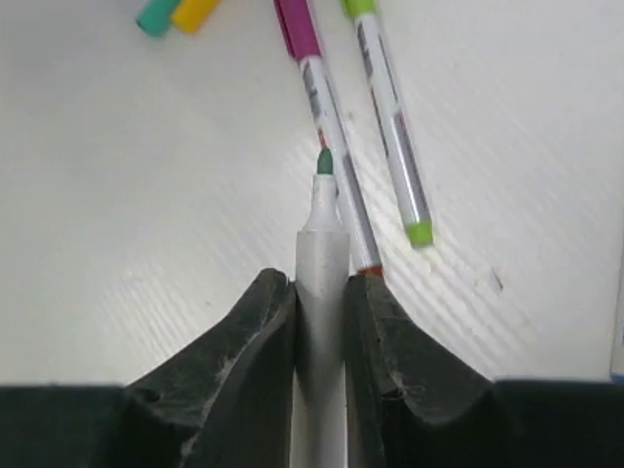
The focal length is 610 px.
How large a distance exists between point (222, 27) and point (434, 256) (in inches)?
5.49

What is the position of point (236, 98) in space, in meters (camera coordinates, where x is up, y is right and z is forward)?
(0.059, -0.033, 0.265)

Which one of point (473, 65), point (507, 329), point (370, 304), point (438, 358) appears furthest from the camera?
point (473, 65)

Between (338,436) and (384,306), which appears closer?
(384,306)

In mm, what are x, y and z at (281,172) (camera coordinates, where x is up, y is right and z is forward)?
(26, -13, 254)

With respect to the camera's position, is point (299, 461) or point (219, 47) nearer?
point (299, 461)

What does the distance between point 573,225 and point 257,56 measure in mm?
150

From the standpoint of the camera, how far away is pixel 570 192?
232 mm

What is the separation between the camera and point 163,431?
41 mm

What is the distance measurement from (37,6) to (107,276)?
13.9 cm

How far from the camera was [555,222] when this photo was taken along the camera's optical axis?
23.1 cm

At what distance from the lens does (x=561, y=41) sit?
0.805 ft

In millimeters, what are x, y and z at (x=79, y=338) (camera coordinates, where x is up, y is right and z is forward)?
(-43, -96, 255)

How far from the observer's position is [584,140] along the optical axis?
0.236 metres

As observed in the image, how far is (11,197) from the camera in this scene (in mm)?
274

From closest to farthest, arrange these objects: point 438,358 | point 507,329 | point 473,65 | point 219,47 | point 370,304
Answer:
point 438,358
point 370,304
point 507,329
point 473,65
point 219,47

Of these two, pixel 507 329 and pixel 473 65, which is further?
pixel 473 65

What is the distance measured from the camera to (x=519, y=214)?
0.235 meters

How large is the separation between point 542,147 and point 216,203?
0.135 m

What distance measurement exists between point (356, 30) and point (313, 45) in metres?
0.020

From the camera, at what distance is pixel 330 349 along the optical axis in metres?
0.141

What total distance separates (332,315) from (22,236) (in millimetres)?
184

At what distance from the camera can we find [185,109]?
0.878ft
